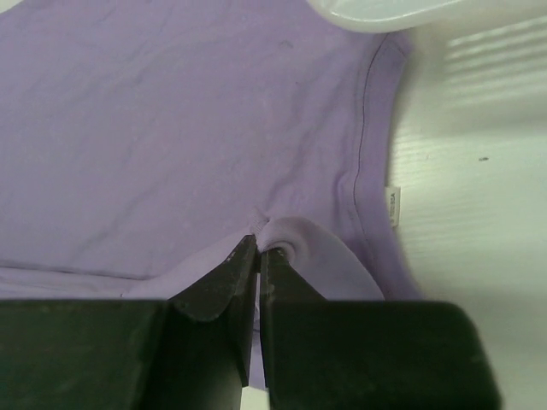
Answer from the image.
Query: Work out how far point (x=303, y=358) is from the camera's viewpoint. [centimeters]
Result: 3.1cm
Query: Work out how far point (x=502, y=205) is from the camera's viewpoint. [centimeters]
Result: 18.1cm
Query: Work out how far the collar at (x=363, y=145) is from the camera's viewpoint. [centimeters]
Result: 21.1cm
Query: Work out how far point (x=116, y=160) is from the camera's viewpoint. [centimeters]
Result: 31.6cm
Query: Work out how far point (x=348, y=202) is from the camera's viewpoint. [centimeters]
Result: 21.6cm
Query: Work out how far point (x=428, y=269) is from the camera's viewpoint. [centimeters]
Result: 20.1cm
